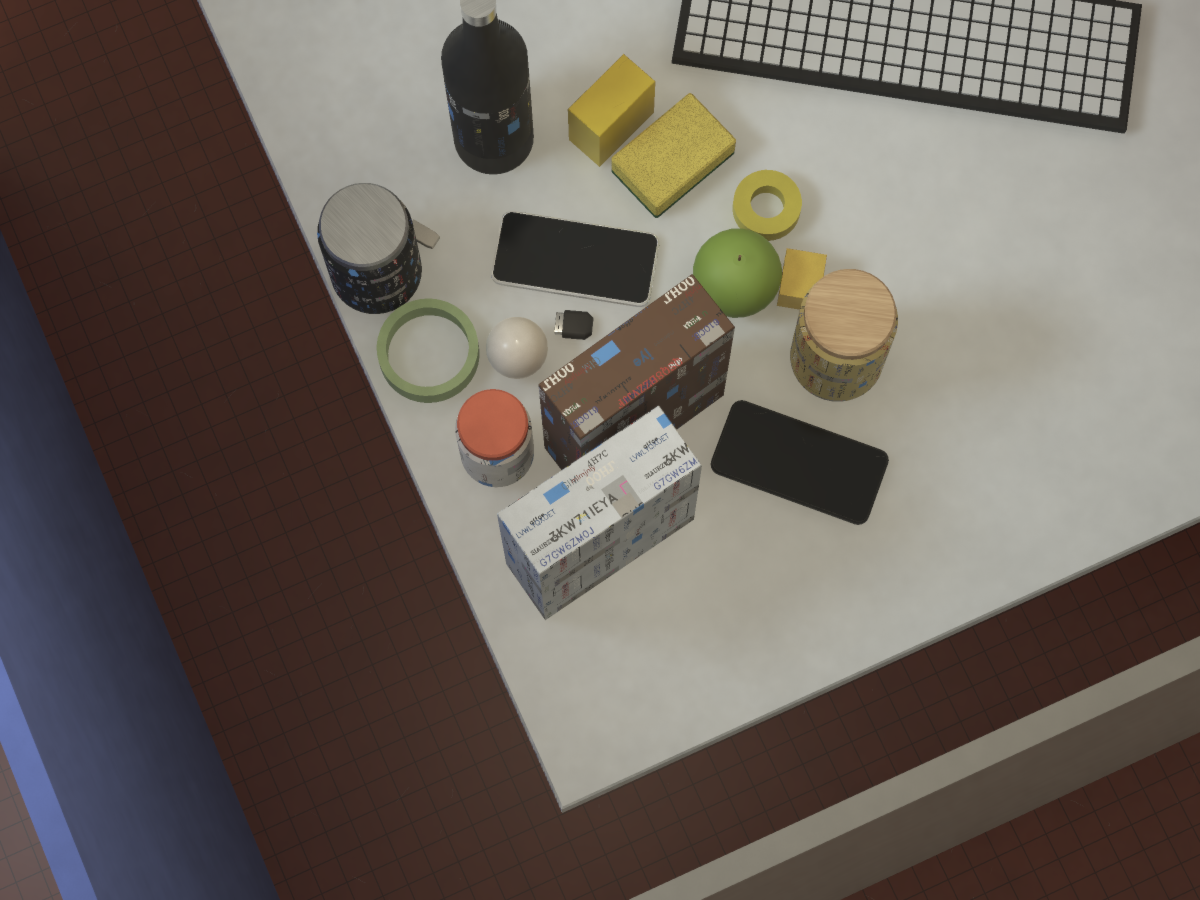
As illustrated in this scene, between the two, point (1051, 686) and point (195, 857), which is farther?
point (1051, 686)

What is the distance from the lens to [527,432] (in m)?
2.197

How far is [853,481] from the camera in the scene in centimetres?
227.6

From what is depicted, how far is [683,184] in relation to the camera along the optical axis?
2.324 meters

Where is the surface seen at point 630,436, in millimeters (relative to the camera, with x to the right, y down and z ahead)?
(25, -11, 2087)

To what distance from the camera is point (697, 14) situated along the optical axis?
238.4cm

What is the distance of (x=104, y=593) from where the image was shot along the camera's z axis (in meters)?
2.422

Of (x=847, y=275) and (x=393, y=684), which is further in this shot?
(x=393, y=684)

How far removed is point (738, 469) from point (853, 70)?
40.4cm

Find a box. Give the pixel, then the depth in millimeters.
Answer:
(639, 373), 2091 millimeters

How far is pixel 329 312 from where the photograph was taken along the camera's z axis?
3012 mm

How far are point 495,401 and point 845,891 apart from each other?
2.573ft

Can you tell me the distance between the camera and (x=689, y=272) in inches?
91.96

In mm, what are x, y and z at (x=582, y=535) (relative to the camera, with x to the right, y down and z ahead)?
(-14, 71, 2065)

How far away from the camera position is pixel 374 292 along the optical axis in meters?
2.259

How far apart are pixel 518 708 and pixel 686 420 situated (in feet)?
0.999

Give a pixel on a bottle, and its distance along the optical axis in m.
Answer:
[488, 90], 2.174 m

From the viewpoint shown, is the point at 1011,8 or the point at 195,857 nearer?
the point at 195,857

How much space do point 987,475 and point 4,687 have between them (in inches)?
39.20
